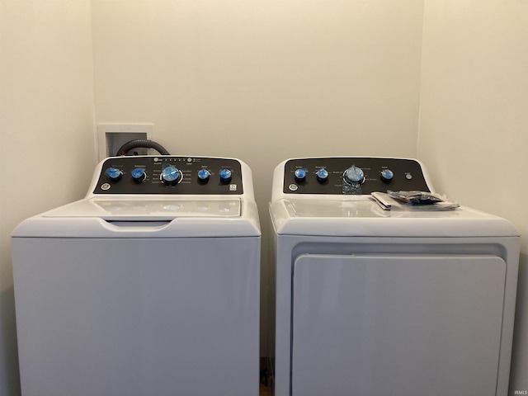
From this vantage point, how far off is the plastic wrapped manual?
5.8 feet
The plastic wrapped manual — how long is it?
1.0 feet
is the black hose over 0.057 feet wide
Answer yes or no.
yes
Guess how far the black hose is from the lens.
7.4 feet
